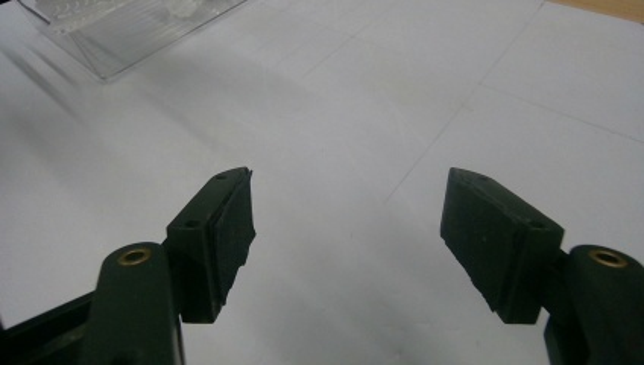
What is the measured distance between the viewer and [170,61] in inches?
11.58

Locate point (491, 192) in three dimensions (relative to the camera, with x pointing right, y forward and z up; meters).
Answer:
(0.044, 0.086, -0.003)

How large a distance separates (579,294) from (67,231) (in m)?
0.244

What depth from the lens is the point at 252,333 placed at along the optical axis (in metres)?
0.158

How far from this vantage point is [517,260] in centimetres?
7.4

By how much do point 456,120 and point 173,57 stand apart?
24.8 centimetres

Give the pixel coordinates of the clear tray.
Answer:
(129, 29)

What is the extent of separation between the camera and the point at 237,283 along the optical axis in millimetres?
173

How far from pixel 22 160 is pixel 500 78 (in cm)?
36.0

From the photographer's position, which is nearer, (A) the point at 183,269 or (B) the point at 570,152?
(A) the point at 183,269

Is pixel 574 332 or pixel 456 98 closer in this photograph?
pixel 574 332

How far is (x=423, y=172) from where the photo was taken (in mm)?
207

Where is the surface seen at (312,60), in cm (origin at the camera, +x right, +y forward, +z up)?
(-0.8, 28.2, 10.4)

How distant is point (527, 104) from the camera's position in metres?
0.235

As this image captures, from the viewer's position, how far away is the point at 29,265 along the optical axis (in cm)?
18.7

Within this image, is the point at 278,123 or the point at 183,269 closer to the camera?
the point at 183,269

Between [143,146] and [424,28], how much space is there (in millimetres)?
257

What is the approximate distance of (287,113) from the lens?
246 mm
